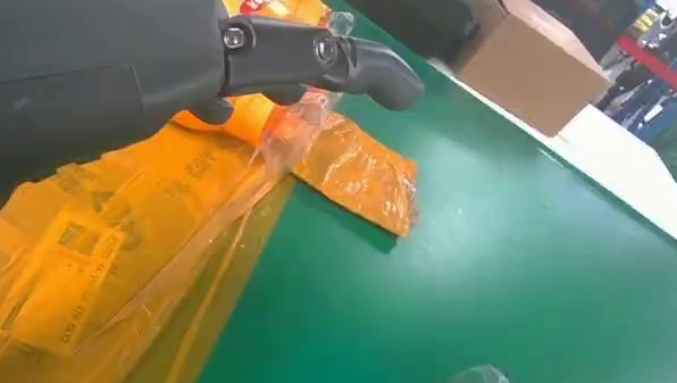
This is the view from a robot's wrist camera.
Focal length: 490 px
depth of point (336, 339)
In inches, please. About 11.4 inches
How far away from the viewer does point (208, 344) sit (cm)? About 24.1 centimeters
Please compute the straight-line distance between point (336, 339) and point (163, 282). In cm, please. About 10.9 centimeters
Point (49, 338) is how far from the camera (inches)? About 7.8 inches
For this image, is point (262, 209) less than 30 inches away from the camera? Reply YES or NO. YES
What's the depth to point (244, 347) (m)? About 0.252 meters
